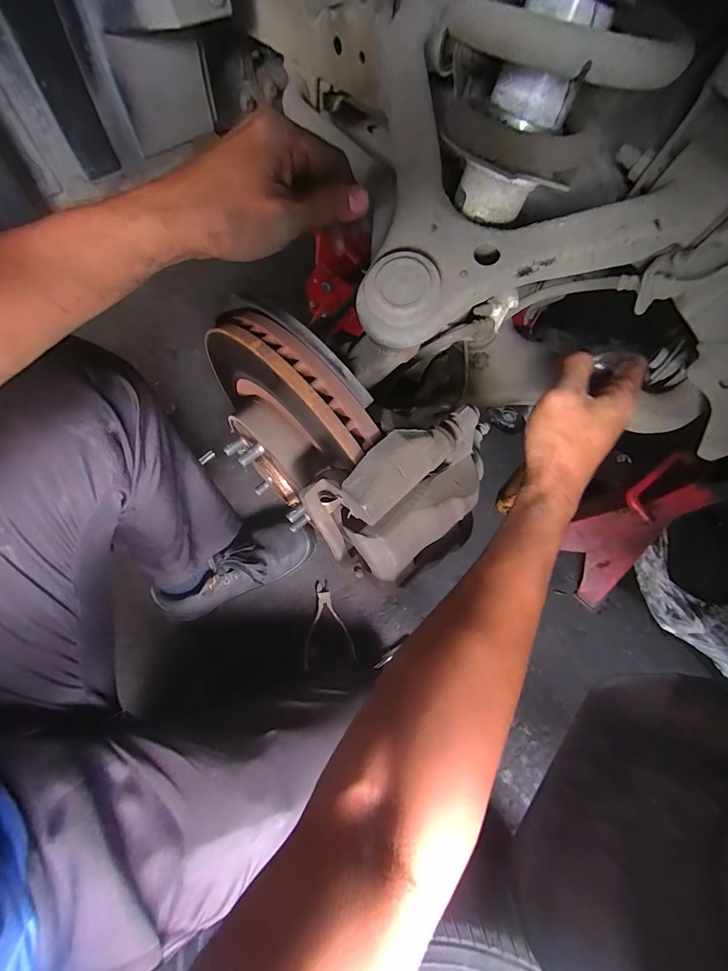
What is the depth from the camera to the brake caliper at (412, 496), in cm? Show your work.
Edges: (479, 415), (357, 553)
Physical size parallel to the image plane ~ 14.6 cm
Apparent size = sqrt((479 - 357)**2 + (553 - 415)**2) = 184 px
Focal length ~ 350 px
Distance = focal length * physical size / apparent size = 350 * 14.6 / 184 = 27.8 cm
